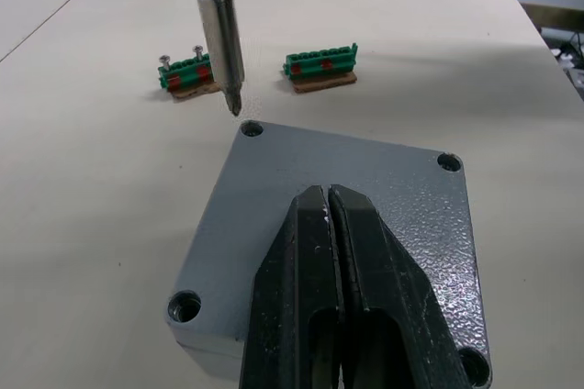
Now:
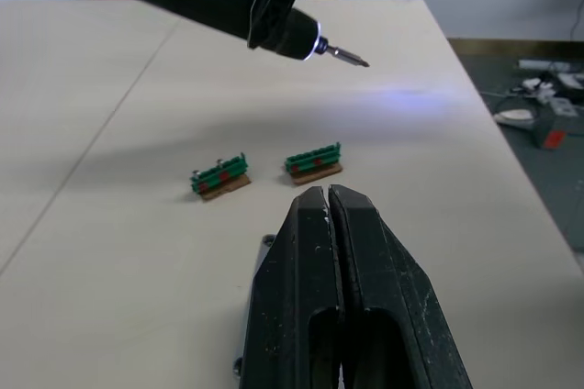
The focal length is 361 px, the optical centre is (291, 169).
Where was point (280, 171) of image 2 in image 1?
[277, 75]
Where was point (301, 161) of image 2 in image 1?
[306, 61]
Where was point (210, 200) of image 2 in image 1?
[184, 100]
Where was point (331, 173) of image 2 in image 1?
[342, 83]
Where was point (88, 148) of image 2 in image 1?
[35, 30]
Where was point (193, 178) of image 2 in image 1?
[162, 68]
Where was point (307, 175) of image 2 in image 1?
[312, 82]
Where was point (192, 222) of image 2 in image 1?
[156, 123]
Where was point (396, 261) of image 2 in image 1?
on the gripper
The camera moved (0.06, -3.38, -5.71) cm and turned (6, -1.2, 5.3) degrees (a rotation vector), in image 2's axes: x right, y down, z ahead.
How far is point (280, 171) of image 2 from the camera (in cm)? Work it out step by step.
In image 1: (277, 75)
Lens distortion: small
Without the rotation = (277, 75) rotated by (-6, 1.2, -5.3) degrees = (278, 116)
Shift in y = 116 - 171 = -55 px
Pixels from centre = 116 - 169 = -53 px
Depth = (focal length · move down - pixels from centre · move ahead) / shift = (361 · (-3.38) - (-53) · (-5.71)) / (-55) = (-1220.18 - 302.63) / (-55) = -1522.81 / (-55) = 27.7 cm
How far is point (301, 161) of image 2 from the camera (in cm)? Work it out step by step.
In image 1: (306, 61)
Lens distortion: small
Without the rotation = (306, 61) rotated by (-6, 1.2, -5.3) degrees = (305, 100)
Shift in y = 100 - 161 = -61 px
Pixels from centre = 100 - 169 = -69 px
Depth = (focal length · move down - pixels from centre · move ahead) / shift = (361 · (-3.38) - (-69) · (-5.71)) / (-61) = (-1220.18 - 393.99) / (-61) = -1614.17 / (-61) = 26.5 cm
